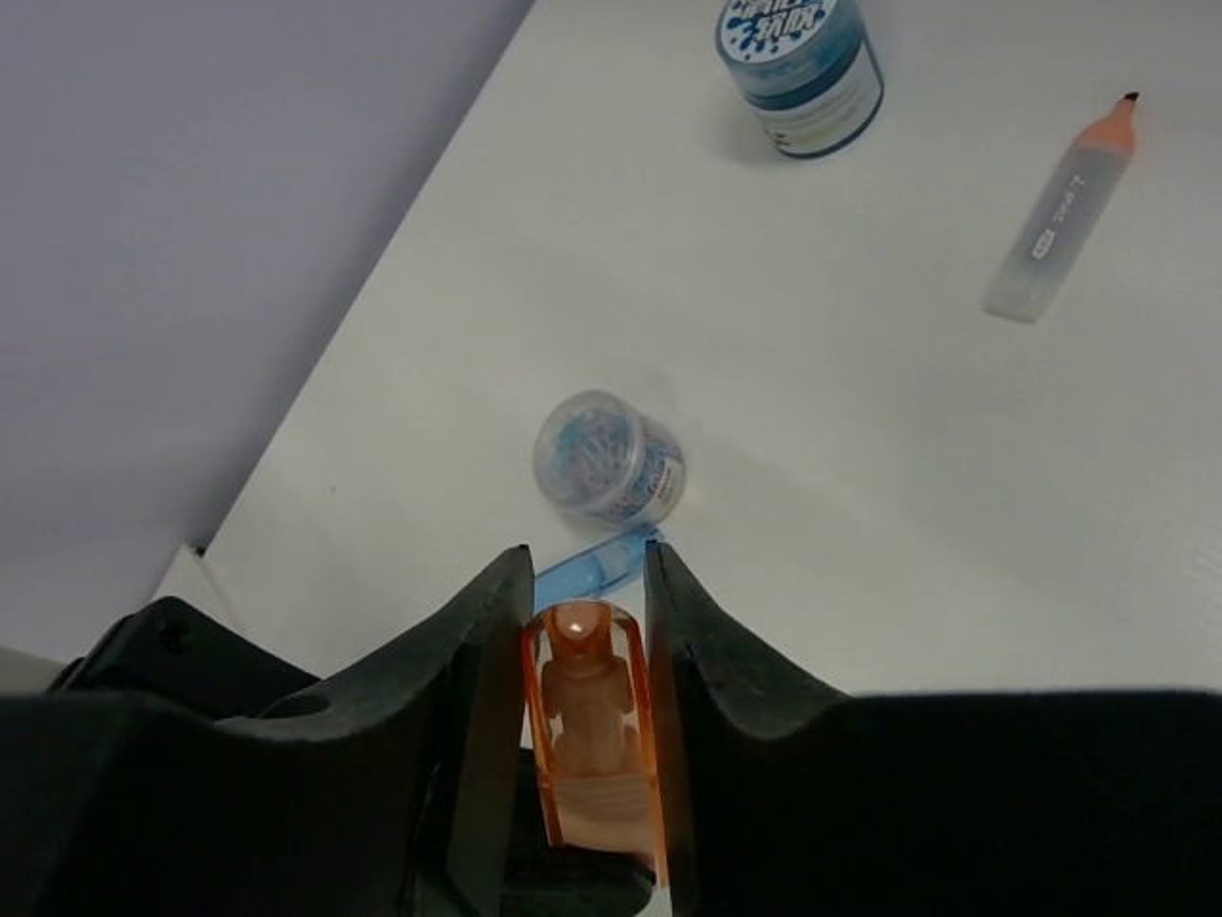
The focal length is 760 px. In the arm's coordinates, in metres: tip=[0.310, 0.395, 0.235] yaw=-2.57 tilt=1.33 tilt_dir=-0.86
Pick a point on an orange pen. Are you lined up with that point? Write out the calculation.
Orange pen: pixel (1072, 205)
Going straight down, the gripper lands at: (865, 680)
Offset right in the picture ≈ 0.116 m
Offset up in the picture ≈ 0.174 m
Picture right, in the arm's axes = (cos(yaw), sin(yaw)) = (cos(-2.57), sin(-2.57)) = (-0.841, -0.541)
Picture up, in the arm's axes = (-sin(yaw), cos(yaw)) = (0.541, -0.841)
Move = offset right * picture right + offset up * picture up = 0.116 * (-0.841, -0.541) + 0.174 * (0.541, -0.841) = (-0.003, -0.209) m
Target = tip + move = (0.310, 0.395) + (-0.003, -0.209) = (0.307, 0.186) m
Distance to move = sqrt((-0.003)^2 + (-0.209)^2) = 0.209 m
Lined up (within 0.02 m)? 0.209 >= 0.02, so no
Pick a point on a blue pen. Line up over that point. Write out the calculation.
Blue pen: pixel (592, 574)
Going straight down, the gripper lands at: (865, 680)
Offset right in the picture ≈ -0.125 m
Offset up in the picture ≈ 0.061 m
Picture right, in the arm's axes = (cos(yaw), sin(yaw)) = (cos(-2.57), sin(-2.57)) = (-0.841, -0.541)
Picture up, in the arm's axes = (-sin(yaw), cos(yaw)) = (0.541, -0.841)
Move = offset right * picture right + offset up * picture up = -0.125 * (-0.841, -0.541) + 0.061 * (0.541, -0.841) = (0.138, 0.016) m
Target = tip + move = (0.310, 0.395) + (0.138, 0.016) = (0.448, 0.411) m
Distance to move = sqrt(0.138^2 + 0.016^2) = 0.139 m
Lined up before the move (within 0.02 m)? 0.139 >= 0.02, so no
